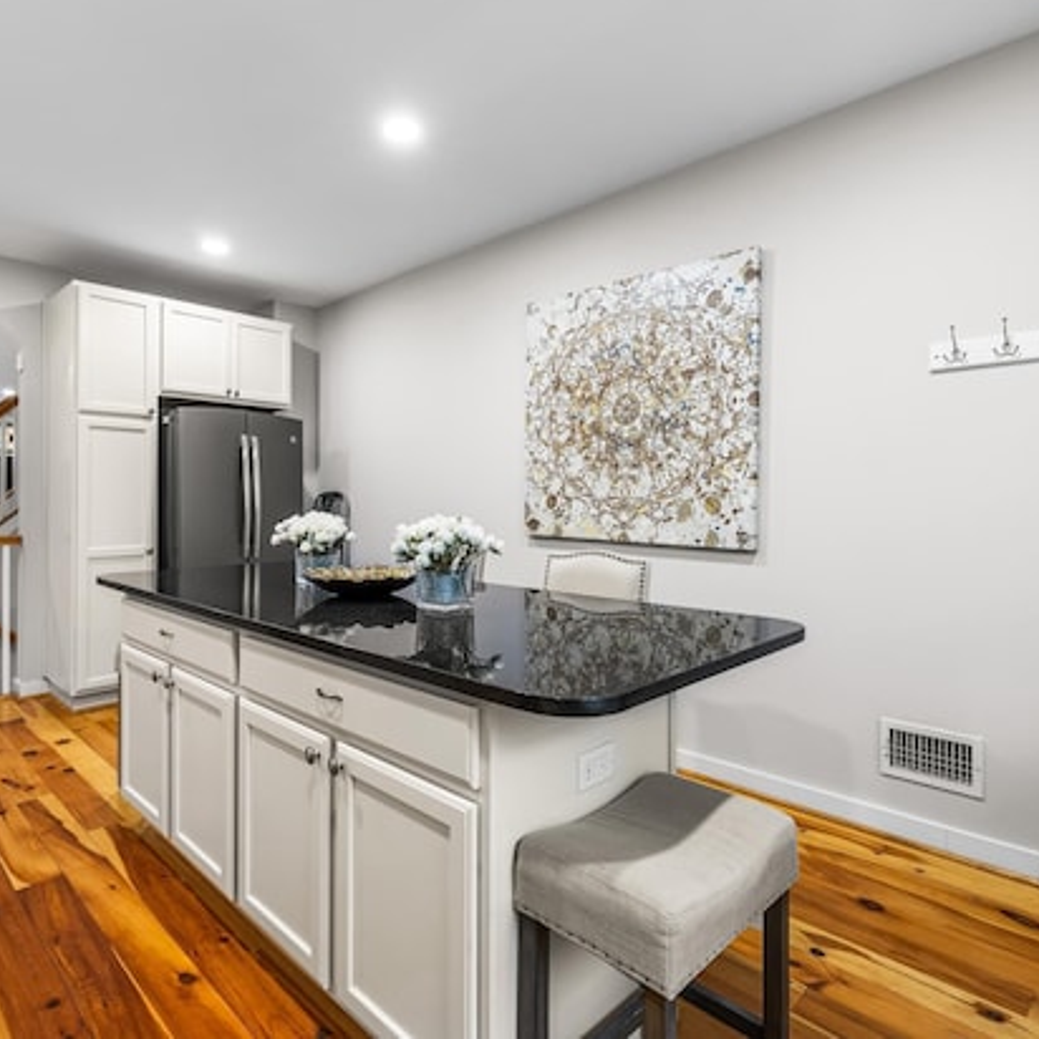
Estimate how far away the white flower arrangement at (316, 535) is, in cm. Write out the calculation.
Endpoints: (270, 535), (354, 534)
True size ≈ 25.6 cm
Size in pixels = √((354 − 270)² + (535 − 534)²) = 84 px
Focal length ≈ 700 px
Depth = focal length × true size ÷ size in pixels = 700 × 25.6 ÷ 84 = 213.3 cm
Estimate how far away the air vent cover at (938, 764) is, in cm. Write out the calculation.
Endpoints: (879, 747), (984, 769)
True size ≈ 34.4 cm
Size in pixels = √((984 − 879)² + (769 − 747)²) = 107 px
Depth = focal length × true size ÷ size in pixels = 700 × 34.4 ÷ 107 = 225.0 cm
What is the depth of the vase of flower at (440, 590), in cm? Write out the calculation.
Endpoints: (414, 590), (474, 590)
True size ≈ 14.9 cm
Size in pixels = 474 − 414 = 60 px
Depth = focal length × true size ÷ size in pixels = 700 × 14.9 ÷ 60 = 173.8 cm
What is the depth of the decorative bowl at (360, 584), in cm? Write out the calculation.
Endpoints: (308, 583), (415, 580)
True size ≈ 30.4 cm
Size in pixels = √((415 − 308)² + (583 − 580)²) = 107 px
Depth = focal length × true size ÷ size in pixels = 700 × 30.4 ÷ 107 = 198.9 cm
